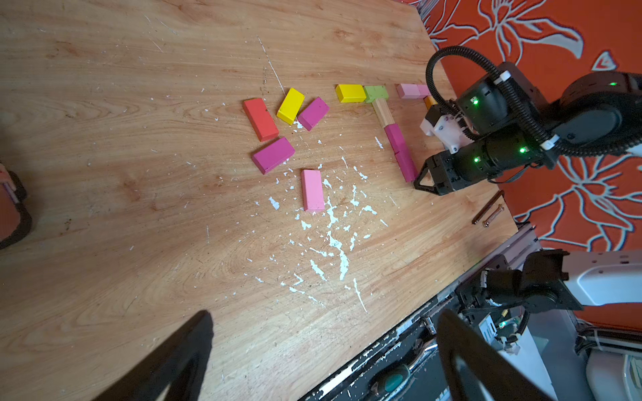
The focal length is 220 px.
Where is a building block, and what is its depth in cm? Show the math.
Position in the image: (274, 154)
Edge pixels: (256, 166), (289, 143)
Span in pixels = sqrt((289 - 256)^2 + (166 - 143)^2) = 40 px
Physical span ≈ 6.2 cm
Depth = focal length * physical span / span in pixels = 220 * 6.2 / 40 = 34.1 cm
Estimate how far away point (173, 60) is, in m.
0.320
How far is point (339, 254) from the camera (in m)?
0.349
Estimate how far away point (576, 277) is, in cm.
33.4
